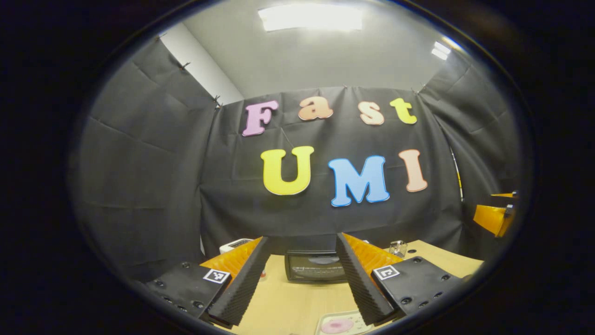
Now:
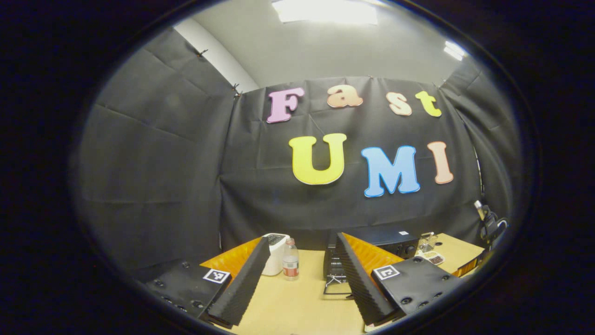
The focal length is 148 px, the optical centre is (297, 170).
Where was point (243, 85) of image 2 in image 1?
[225, 96]
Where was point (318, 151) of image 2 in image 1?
[286, 164]
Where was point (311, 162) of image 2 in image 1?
[280, 174]
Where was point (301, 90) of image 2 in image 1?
[276, 103]
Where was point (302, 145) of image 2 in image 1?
[272, 158]
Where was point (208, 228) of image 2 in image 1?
[189, 234]
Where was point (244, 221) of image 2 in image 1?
[222, 228]
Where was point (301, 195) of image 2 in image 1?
[272, 204]
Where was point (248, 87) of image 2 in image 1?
[229, 98]
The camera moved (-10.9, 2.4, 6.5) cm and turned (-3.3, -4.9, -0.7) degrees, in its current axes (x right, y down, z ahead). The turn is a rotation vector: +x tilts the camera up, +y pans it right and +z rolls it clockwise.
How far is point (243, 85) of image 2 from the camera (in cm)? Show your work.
Match in image 1: (225, 96)
Lens distortion: too large to triangulate
Depth ≈ 205.9 cm
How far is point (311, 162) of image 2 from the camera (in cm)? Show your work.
Match in image 1: (280, 174)
Lens distortion: small
Without the rotation = (280, 174) rotated by (3.3, 4.9, 0.7) degrees = (293, 165)
Parallax in x = 293 - 311 = -18 px
Pixels from centre = 293 - 297 = -4 px
Depth = (focal length * move right - pixels from centre * move ahead) / parallax = (148 * (-10.9) - (-4) * 6.5) / (-18) = (-1613.2 - (-26)) / (-18) = -1587.2 / (-18) = 88.2 cm
